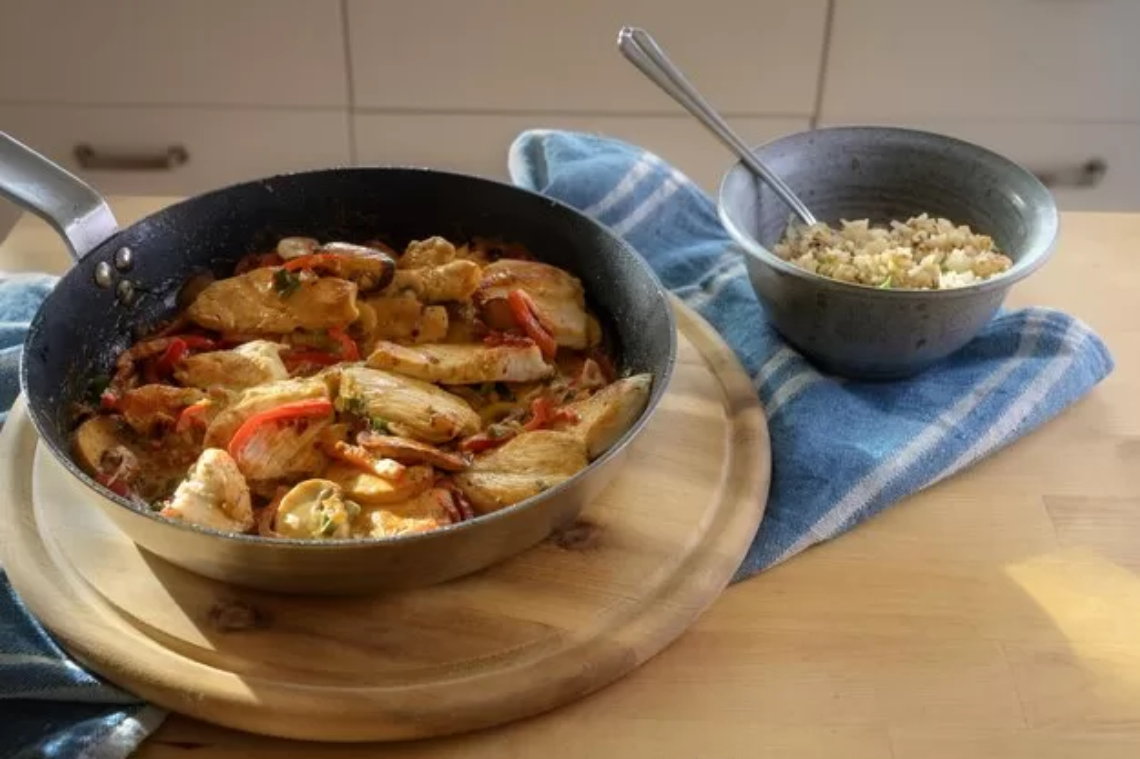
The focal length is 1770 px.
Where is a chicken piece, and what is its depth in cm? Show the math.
Position in the image: (463, 363)
Edge pixels: (368, 359), (552, 366)
Apparent span = sqrt((552 - 368)^2 + (366 - 359)^2) = 184 px
Physical span ≈ 8.5 cm
Distance = focal length * physical span / apparent span = 1770 * 8.5 / 184 = 81.8 cm
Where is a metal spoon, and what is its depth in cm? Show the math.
Position in the image: (700, 108)
Edge pixels: (621, 30), (814, 222)
Apparent span = sqrt((814 - 621)^2 + (222 - 30)^2) = 272 px
Physical span ≈ 13.8 cm
Distance = focal length * physical span / apparent span = 1770 * 13.8 / 272 = 89.8 cm
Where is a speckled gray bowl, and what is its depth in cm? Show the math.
Position in the image: (884, 197)
Edge pixels: (745, 252), (1055, 226)
Apparent span = sqrt((1055 - 745)^2 + (252 - 226)^2) = 311 px
Physical span ≈ 15.6 cm
Distance = focal length * physical span / apparent span = 1770 * 15.6 / 311 = 88.8 cm
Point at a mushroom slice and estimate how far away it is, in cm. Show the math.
Position in the image: (315, 512)
Edge pixels: (274, 516), (359, 506)
Apparent span = sqrt((359 - 274)^2 + (516 - 506)^2) = 86 px
Physical span ≈ 3.5 cm
Distance = focal length * physical span / apparent span = 1770 * 3.5 / 86 = 72.0 cm
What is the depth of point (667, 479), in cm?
79.9
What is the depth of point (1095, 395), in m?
0.880
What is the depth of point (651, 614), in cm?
73.3
